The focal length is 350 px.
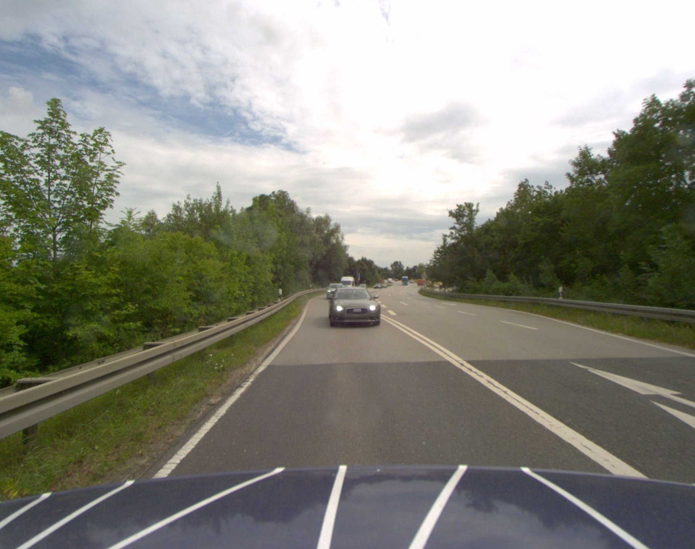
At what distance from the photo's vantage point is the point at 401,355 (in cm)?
802

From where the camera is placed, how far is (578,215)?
23286 millimetres

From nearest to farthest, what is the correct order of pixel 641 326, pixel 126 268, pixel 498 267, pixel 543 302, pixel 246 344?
pixel 126 268 → pixel 246 344 → pixel 641 326 → pixel 543 302 → pixel 498 267

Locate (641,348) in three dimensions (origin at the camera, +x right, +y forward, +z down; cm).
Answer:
(690, 836, 175)

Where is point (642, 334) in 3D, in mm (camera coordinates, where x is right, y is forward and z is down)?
(7741, 9362, 1593)

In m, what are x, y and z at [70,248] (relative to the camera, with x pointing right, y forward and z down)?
(-4.79, 6.09, -0.44)

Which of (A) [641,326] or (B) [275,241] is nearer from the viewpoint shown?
(A) [641,326]

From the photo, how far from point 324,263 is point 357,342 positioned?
197 ft

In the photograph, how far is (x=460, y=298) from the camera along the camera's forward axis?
34.2 m

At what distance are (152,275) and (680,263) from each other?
14431 mm

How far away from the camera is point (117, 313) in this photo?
731cm

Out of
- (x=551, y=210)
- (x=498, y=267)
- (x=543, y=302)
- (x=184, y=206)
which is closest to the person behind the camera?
(x=543, y=302)

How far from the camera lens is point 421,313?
63.0 feet

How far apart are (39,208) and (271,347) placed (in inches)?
222

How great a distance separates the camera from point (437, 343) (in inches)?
380

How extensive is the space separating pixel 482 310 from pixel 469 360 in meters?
14.4

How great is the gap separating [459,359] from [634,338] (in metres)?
5.76

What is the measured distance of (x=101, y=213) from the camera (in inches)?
250

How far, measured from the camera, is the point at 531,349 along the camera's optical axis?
8411 millimetres

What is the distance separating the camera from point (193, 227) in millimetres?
23556

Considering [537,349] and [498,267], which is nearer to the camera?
[537,349]

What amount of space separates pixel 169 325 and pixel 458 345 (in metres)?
7.88
